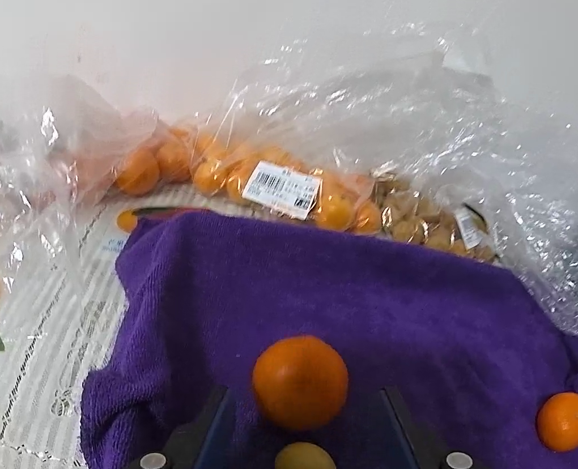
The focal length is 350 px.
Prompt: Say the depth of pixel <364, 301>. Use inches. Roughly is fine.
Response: 9 inches

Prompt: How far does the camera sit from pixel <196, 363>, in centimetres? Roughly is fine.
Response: 15 centimetres

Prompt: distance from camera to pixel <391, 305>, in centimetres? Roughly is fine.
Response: 23 centimetres

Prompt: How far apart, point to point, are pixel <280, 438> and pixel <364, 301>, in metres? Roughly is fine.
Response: 0.12 metres

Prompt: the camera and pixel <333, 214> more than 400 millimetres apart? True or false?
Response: False

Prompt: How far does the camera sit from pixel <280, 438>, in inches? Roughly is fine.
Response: 5 inches

